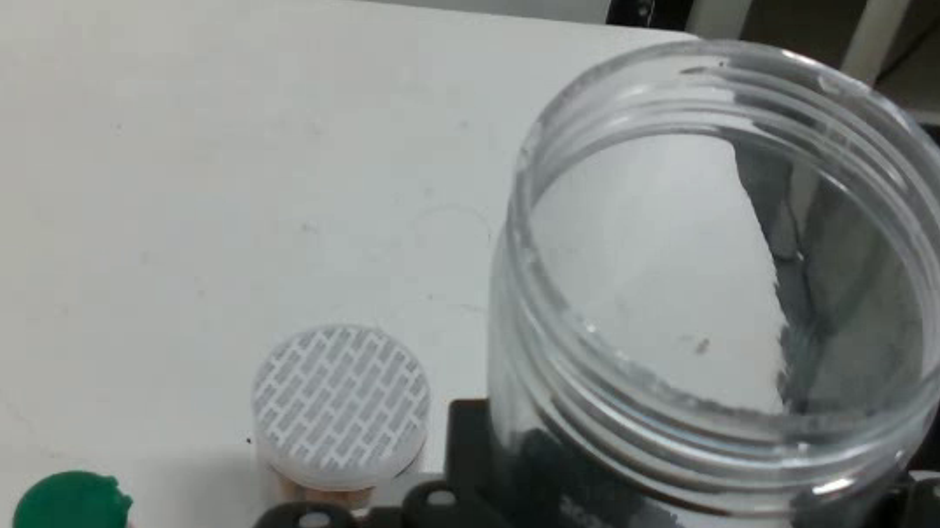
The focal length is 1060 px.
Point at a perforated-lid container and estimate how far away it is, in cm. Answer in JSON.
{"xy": [340, 394], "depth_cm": 38.2}
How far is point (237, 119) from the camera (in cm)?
64.7
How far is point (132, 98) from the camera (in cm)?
64.9
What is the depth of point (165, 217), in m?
0.590
